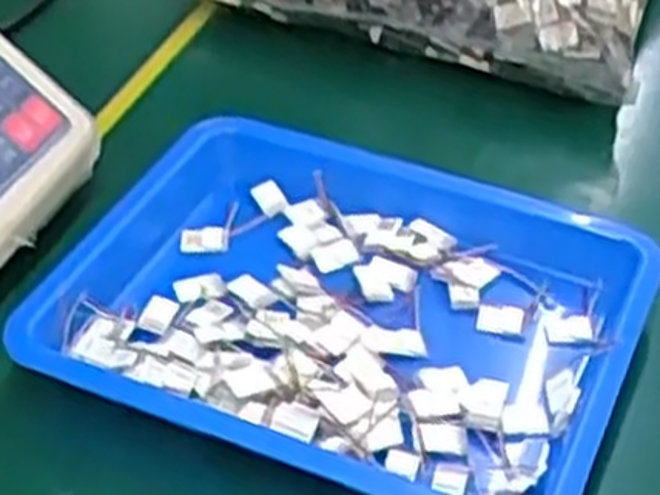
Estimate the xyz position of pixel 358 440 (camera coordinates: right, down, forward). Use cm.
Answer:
(1.0, 6.8, 40.8)

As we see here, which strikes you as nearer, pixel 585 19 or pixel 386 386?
pixel 386 386

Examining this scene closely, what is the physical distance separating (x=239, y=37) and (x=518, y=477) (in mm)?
325

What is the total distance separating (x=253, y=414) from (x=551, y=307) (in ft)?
0.455

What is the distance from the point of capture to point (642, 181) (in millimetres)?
569

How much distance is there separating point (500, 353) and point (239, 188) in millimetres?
150

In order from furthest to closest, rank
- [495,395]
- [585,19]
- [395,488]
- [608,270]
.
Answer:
1. [585,19]
2. [608,270]
3. [495,395]
4. [395,488]

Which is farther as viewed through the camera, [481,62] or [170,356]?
[481,62]

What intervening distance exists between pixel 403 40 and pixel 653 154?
0.141 m

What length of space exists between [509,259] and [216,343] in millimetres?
133

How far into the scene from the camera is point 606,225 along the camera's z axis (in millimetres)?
481

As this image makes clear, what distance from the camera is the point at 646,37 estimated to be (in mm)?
691

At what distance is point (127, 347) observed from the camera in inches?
17.36

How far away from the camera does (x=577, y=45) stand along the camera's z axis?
0.568 meters

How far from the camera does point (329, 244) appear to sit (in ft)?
1.623

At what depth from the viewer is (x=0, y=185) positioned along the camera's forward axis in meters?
0.470

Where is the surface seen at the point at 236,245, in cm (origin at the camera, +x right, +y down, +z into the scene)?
(-4.0, -0.1, 49.8)

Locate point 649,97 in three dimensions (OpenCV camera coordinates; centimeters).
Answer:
(16.6, -7.7, 60.7)

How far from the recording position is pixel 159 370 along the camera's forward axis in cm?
43.0

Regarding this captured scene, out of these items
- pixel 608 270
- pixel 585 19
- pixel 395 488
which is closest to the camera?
pixel 395 488

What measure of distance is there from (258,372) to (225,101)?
248 millimetres

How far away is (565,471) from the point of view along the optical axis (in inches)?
15.33

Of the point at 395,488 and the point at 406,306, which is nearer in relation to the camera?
the point at 395,488
